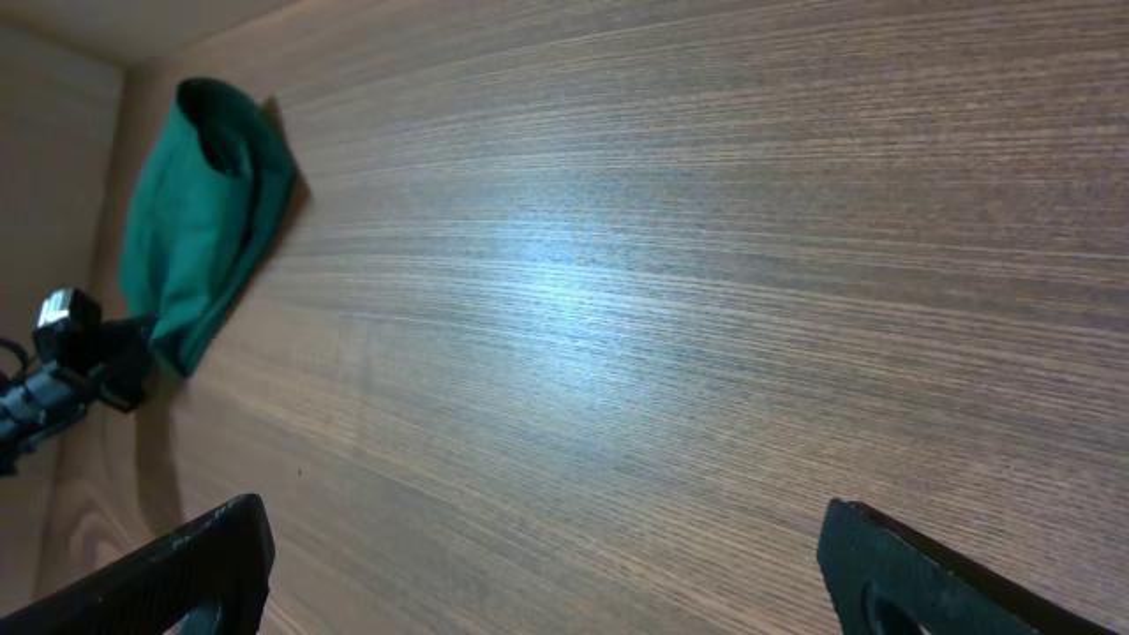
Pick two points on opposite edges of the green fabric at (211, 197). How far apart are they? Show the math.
Physical size ~ 25.8 cm
Opposite edges: (152, 337), (252, 101)
Size in the image = sqrt((252 - 152)**2 + (337 - 101)**2) = 256 px
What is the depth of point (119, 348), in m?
0.57
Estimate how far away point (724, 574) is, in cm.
24.9
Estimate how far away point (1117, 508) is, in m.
0.18
